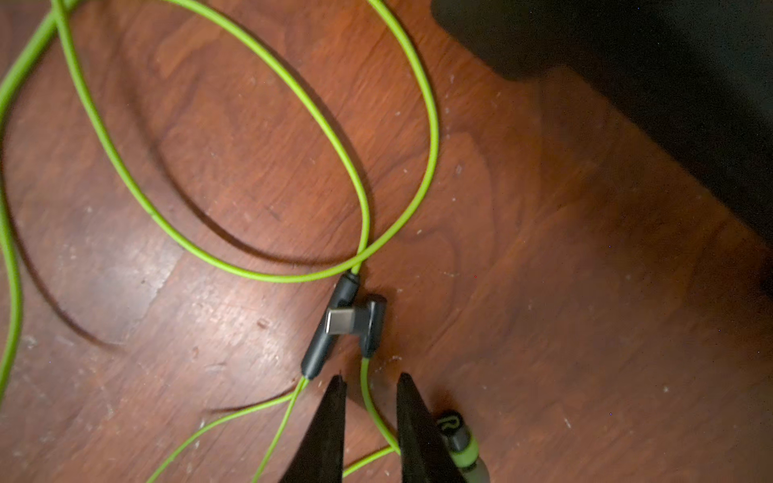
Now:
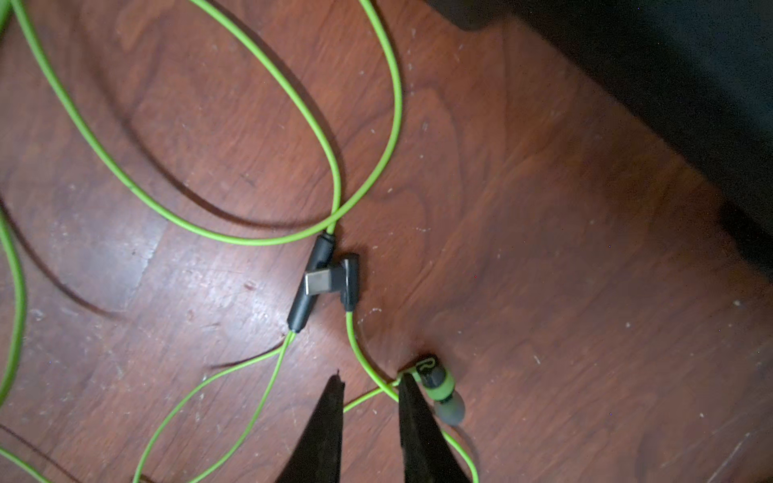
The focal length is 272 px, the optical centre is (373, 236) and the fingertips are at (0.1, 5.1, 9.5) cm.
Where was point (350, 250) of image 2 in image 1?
[374, 291]
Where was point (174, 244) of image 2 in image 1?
[188, 275]
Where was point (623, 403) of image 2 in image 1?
[661, 478]
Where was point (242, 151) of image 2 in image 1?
[269, 183]
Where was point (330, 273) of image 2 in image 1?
[354, 313]
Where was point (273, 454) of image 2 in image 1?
out of view
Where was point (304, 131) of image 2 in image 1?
[335, 166]
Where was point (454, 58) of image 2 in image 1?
[491, 105]
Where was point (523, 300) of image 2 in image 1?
[554, 356]
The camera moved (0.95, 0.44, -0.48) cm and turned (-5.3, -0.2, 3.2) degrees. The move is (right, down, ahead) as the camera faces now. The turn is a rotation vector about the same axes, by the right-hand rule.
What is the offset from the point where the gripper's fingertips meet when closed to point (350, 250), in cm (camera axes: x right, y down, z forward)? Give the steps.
Match in image 1: (374, 291)
Lens distortion: small
With the camera's turn undone = (374, 291) rotated by (5.3, 0.2, -3.2) degrees = (377, 265)
Parallax in x = 377 - 350 = 27 px
Pixels from centre = 377 - 373 = 4 px
Depth = (focal length * move right - pixels from centre * move ahead) / parallax = (272 * 0.95 - 4 * (-0.48)) / 27 = (258.4 - (-1.92)) / 27 = 260.32 / 27 = 9.6 cm
Right of the camera = (x - centre x) * depth / focal length = (350 - 373) * 9.6 / 272 = -0.8 cm
Down from the camera = (y - centre y) * depth / focal length = (250 - 236) * 9.6 / 272 = 0.5 cm
From the fingertips = (right, down, depth) - fingertips = (-0.8, 0.5, 9.6) - (0.1, 5.1, 9.5) = (-0.9, -4.6, 0.1) cm
If I closed now, would that point be between the fingertips? no
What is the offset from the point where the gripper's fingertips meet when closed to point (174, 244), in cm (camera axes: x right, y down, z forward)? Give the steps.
Match in image 1: (188, 275)
Lens distortion: small
With the camera's turn undone = (188, 275) rotated by (5.3, 0.2, -3.2) degrees = (193, 260)
Parallax in x = 193 - 174 = 19 px
Pixels from centre = 193 - 373 = -180 px
Depth = (focal length * move right - pixels from centre * move ahead) / parallax = (272 * 0.95 - (-180) * (-0.48)) / 19 = (258.4 - 86.4) / 19 = 172 / 19 = 9.1 cm
Right of the camera = (x - centre x) * depth / focal length = (174 - 373) * 9.1 / 272 = -6.7 cm
Down from the camera = (y - centre y) * depth / focal length = (244 - 236) * 9.1 / 272 = 0.3 cm
From the fingertips = (right, down, depth) - fingertips = (-6.7, 0.3, 9.1) - (0.1, 5.1, 9.5) = (-6.8, -4.8, -0.4) cm
If I closed now, would that point be between the fingertips? no
